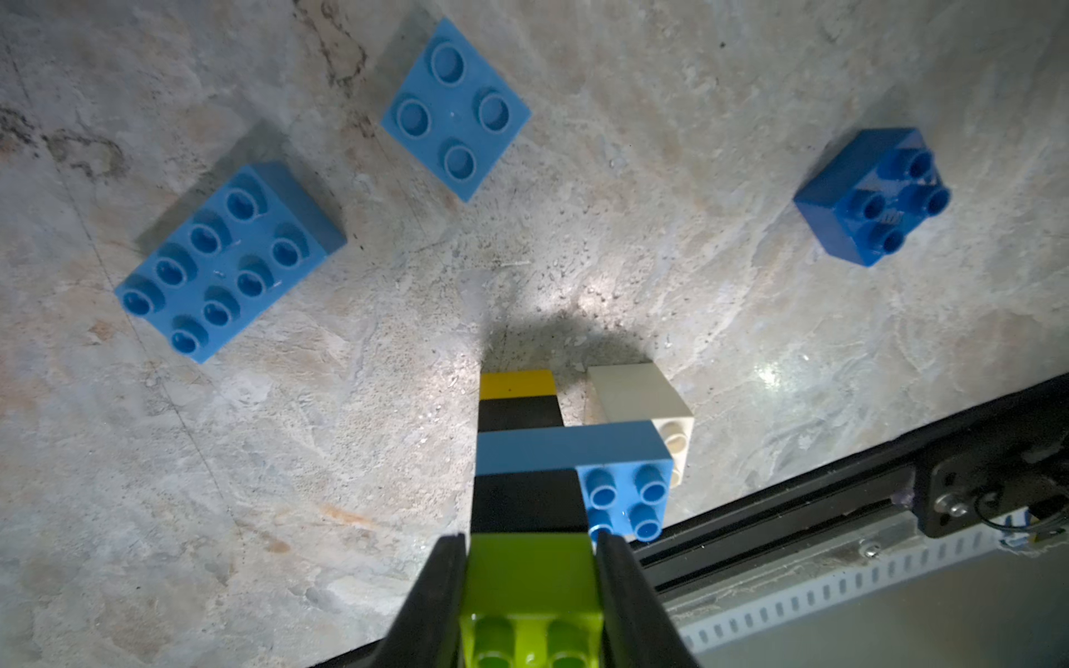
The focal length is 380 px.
Input: Suppose a light puff of air blows the long blue brick at (x=258, y=237) slightly toward the camera's right. Do the long blue brick at (x=258, y=237) and the lime green brick at (x=532, y=604) end up closer together or further apart?
Output: closer together
Input: Which of the long blue brick at (x=258, y=237) or the lime green brick at (x=532, y=604) leaves more empty space between itself and the bottom of the image?
Output: the long blue brick
Input: Poking the long blue brick at (x=258, y=237) so it moves toward the image's vertical centre line: right or left side?
Output: left
Input: Sweeping upward from the bottom border of the picture, would the lime green brick at (x=532, y=604) be reached after the long blue brick at (x=258, y=237)?
Output: no
